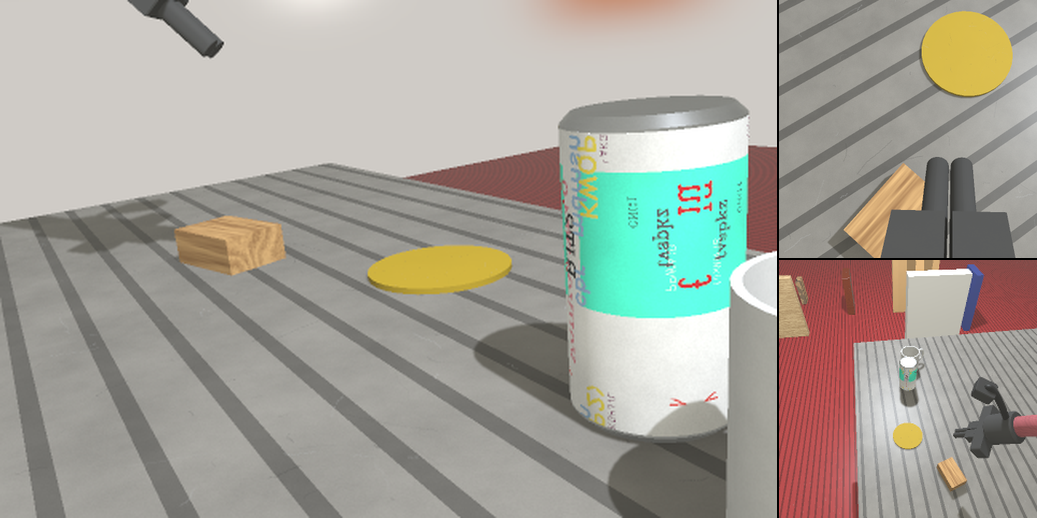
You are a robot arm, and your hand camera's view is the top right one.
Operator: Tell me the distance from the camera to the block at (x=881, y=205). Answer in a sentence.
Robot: In this image, the depth of the block at (x=881, y=205) is roughly 12.0 in.
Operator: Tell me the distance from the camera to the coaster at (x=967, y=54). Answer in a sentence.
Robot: In this image, the depth of the coaster at (x=967, y=54) is roughly 14.2 in.
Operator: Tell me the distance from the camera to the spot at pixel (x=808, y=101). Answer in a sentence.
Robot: In this image, the depth of the spot at pixel (x=808, y=101) is roughly 14.1 in.
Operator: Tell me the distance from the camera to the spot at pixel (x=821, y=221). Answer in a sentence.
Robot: In this image, the depth of the spot at pixel (x=821, y=221) is roughly 13.0 in.
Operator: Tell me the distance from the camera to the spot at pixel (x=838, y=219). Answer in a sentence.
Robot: In this image, the depth of the spot at pixel (x=838, y=219) is roughly 13.0 in.
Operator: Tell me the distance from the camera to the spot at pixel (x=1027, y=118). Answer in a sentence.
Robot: In this image, the depth of the spot at pixel (x=1027, y=118) is roughly 13.7 in.
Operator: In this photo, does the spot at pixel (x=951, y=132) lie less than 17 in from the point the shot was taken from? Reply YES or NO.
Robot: YES
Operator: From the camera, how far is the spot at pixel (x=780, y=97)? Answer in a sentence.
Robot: The camera is separated from the spot at pixel (x=780, y=97) by 14.2 in.
